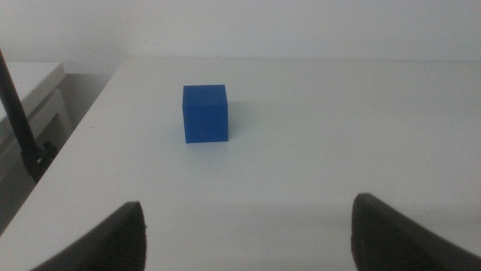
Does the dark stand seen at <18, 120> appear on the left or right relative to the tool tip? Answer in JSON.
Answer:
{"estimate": "left"}
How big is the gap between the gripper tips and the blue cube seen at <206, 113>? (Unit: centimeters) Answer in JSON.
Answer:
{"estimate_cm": 27.0}
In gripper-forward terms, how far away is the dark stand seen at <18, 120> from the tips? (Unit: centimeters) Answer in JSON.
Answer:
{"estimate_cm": 31.3}
